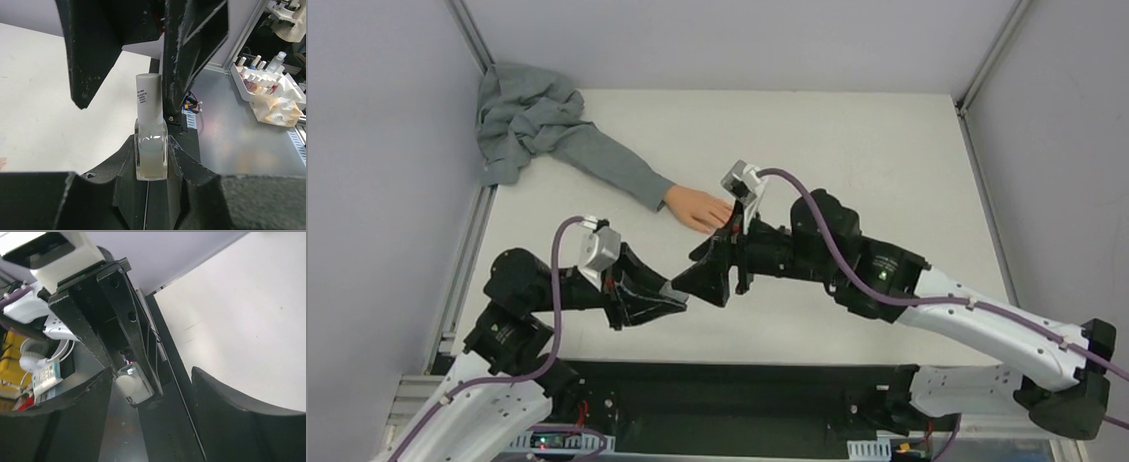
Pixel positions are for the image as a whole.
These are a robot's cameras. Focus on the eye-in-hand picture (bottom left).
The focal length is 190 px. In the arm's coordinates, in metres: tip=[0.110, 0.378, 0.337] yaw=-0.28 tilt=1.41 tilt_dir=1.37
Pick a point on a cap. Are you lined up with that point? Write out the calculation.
Cap: pixel (125, 384)
Spot straight below the gripper: (223, 422)
Error right in the image ≈ -0.020 m
Error up in the image ≈ -0.010 m, ignoring height (the point only appears above the landing spot because of the viewpoint)
Image right, in the arm's axes = (cos(yaw), sin(yaw)) = (cos(-0.28), sin(-0.28)) = (0.961, -0.276)
Image up, in the arm's axes = (-sin(yaw), cos(yaw)) = (0.276, 0.961)
Move = error right × image right + error up × image up = -0.020 × (0.961, -0.276) + (-0.010) × (0.276, 0.961) = (-0.022, -0.004) m
Goal = tip + move = (0.110, 0.378) + (-0.022, -0.004) = (0.088, 0.374) m
Length of the move = √((-0.022)² + (-0.004)²) = 0.022 m
Lined up (within 0.02 m)? 0.022 ≥ 0.02, so no
